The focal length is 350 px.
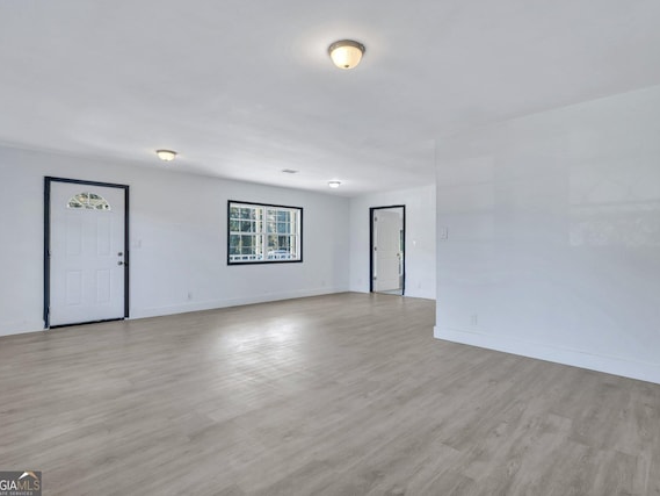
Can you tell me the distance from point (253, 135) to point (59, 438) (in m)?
3.27

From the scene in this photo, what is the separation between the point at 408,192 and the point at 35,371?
6.96 m

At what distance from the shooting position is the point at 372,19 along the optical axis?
2043 mm

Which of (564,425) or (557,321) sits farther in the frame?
(557,321)

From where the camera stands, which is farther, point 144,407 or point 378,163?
point 378,163

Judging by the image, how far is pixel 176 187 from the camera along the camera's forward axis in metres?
6.24

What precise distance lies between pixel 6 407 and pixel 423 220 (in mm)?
6999

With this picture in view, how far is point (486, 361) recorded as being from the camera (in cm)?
349

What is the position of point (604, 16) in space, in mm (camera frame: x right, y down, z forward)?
(1613, -1352, 2012)

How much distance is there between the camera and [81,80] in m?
2.84

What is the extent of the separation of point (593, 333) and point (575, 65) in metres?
2.35

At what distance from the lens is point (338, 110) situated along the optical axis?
3445mm

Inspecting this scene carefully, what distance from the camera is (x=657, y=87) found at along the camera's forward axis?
292cm

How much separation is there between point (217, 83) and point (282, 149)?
1894mm

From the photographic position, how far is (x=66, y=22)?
2.11 m

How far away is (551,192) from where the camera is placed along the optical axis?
137 inches

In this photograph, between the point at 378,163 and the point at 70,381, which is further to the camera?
the point at 378,163

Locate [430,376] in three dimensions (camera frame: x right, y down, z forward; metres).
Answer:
(0.90, 1.15, 3.10)

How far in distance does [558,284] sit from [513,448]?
204 centimetres

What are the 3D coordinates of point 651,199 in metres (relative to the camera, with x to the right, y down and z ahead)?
(2.79, -0.42, 2.97)

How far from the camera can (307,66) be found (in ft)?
8.56

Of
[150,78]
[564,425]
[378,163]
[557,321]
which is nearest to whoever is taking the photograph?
[564,425]

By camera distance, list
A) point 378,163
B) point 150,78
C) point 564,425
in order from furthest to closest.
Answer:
point 378,163, point 150,78, point 564,425
